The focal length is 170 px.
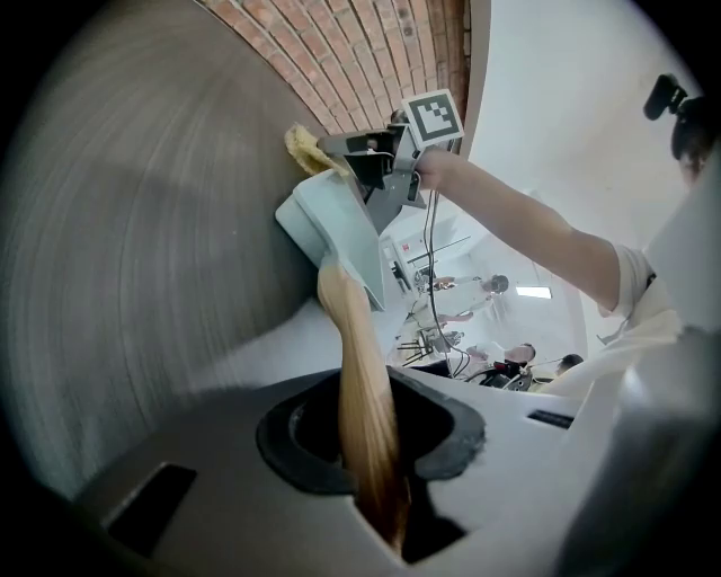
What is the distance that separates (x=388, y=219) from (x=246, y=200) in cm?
118.7

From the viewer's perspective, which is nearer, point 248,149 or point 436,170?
point 248,149

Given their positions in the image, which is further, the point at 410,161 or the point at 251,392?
the point at 410,161

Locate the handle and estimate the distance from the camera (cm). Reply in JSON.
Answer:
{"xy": [362, 371], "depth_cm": 7.7}

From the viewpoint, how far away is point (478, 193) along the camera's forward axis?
19.8 cm

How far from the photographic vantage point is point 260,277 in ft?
0.318

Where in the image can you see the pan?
(337, 231)

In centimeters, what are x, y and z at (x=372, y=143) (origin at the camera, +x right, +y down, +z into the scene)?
(1.2, -18.5, 18.4)

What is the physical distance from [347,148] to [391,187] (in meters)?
0.082

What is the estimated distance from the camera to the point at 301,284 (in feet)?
0.437

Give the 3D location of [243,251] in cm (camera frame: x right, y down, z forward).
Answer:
(-7.2, -2.1, 9.0)

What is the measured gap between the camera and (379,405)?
0.225 ft

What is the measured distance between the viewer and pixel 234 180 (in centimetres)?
9.5

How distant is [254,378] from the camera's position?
69 mm

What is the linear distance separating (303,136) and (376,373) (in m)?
0.285

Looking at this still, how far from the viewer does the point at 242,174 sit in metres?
0.104

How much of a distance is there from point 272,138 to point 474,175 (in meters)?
0.275

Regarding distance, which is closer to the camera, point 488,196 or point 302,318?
point 302,318

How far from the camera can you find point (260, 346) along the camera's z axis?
3.17 inches
